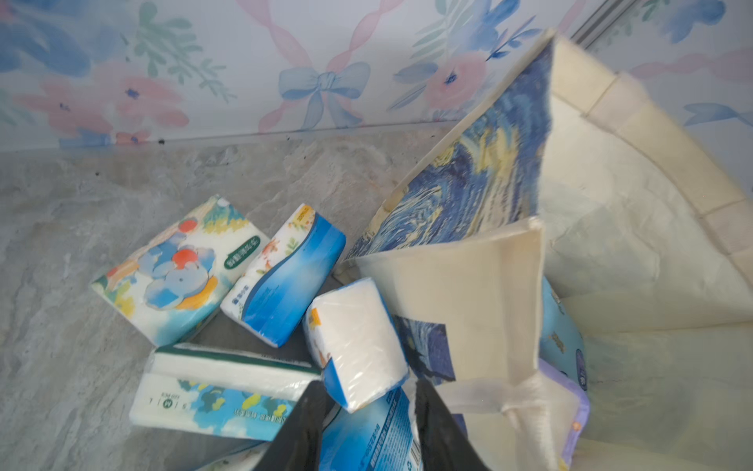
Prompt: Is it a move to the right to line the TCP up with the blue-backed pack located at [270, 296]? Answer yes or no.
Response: no

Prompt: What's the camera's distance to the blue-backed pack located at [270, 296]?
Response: ~25.6 cm

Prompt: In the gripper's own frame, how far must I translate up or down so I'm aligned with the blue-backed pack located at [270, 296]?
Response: down 7.4 cm

